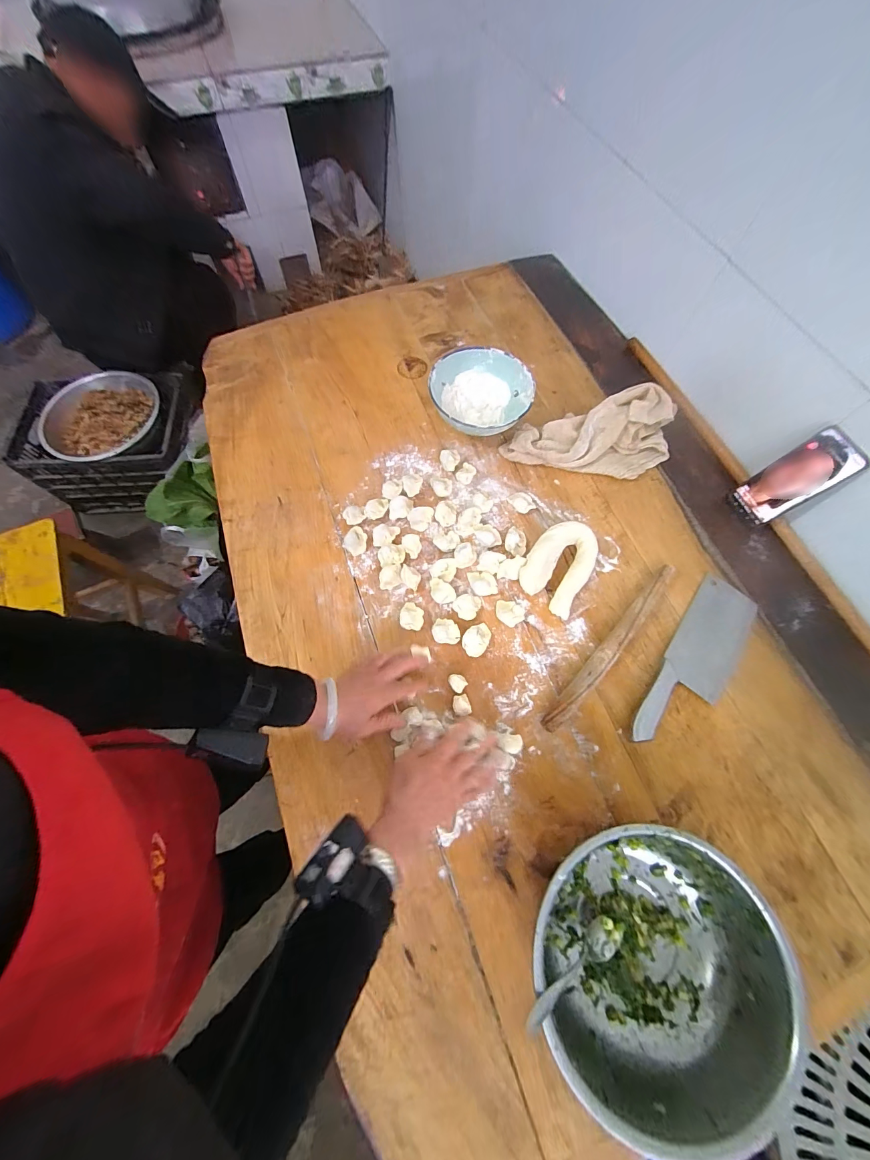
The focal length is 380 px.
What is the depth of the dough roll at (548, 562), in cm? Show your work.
Opposite edges: (592, 530), (549, 610)
Real size ≈ 13.9 cm
Size in the image = √((592 - 549)² + (610 - 530)²) = 91 px
Depth = focal length × real size / size in the image = 380 × 13.9 / 91 = 58.0 cm
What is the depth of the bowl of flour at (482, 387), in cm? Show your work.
Opposite edges: (429, 392), (535, 392)
Real size ≈ 19.1 cm
Size in the image = 535 - 429 = 106 px
Depth = focal length × real size / size in the image = 380 × 19.1 / 106 = 68.5 cm
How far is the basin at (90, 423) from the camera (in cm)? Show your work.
Opposite edges: (37, 437), (160, 397)
Real size ≈ 40.6 cm
Size in the image = √((160 - 37)² + (437 - 397)²) = 129 px
Depth = focal length × real size / size in the image = 380 × 40.6 / 129 = 119.6 cm
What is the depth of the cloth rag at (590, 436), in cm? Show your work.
Opposite edges: (503, 457), (670, 398)
Real size ≈ 31.2 cm
Size in the image = √((670 - 503)² + (457 - 398)²) = 177 px
Depth = focal length × real size / size in the image = 380 × 31.2 / 177 = 67.0 cm
